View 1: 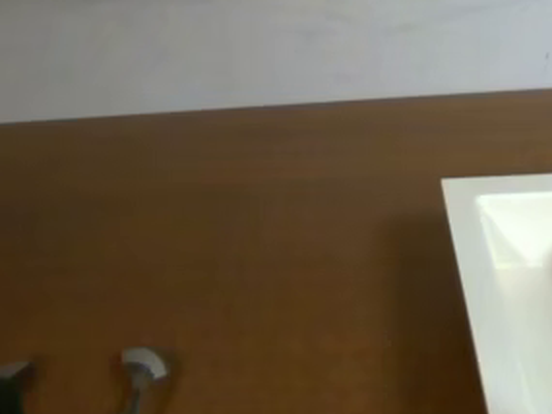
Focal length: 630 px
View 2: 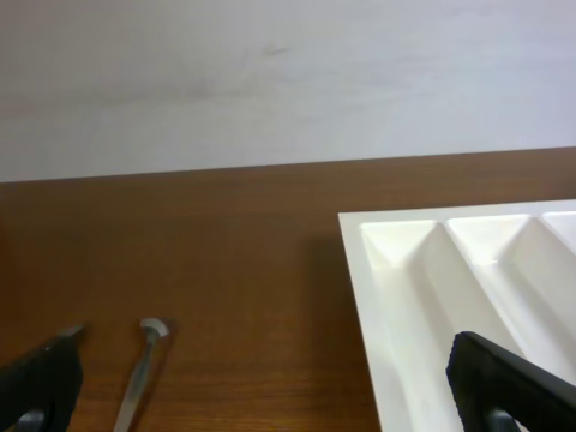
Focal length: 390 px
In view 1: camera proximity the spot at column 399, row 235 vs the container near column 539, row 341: container near column 539, row 341
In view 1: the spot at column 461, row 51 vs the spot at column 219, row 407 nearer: spot at column 219, row 407
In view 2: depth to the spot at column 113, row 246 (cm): 44.6
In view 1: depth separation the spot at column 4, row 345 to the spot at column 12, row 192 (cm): 15.9
